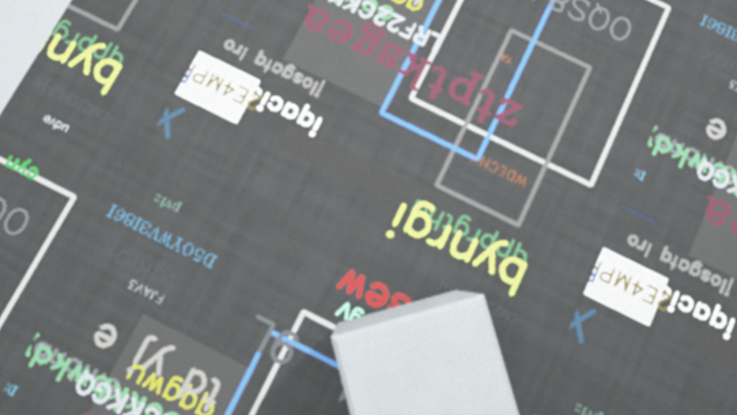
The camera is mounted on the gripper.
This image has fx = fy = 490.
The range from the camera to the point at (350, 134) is eighteen centimetres.
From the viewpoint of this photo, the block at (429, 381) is twelve centimetres away.
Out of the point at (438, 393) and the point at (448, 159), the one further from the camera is the point at (448, 159).
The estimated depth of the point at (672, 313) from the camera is seventeen centimetres.
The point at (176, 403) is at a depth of sixteen centimetres.
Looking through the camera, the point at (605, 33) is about eighteen centimetres away.
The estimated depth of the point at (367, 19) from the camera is eighteen centimetres.
